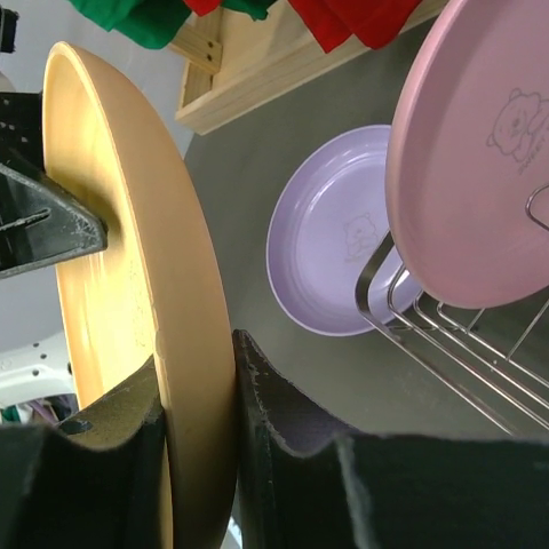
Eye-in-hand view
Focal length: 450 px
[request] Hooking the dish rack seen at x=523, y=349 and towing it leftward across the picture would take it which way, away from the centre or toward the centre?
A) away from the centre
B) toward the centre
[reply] B
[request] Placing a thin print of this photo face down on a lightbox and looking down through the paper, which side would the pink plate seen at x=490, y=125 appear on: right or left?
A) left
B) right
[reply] A
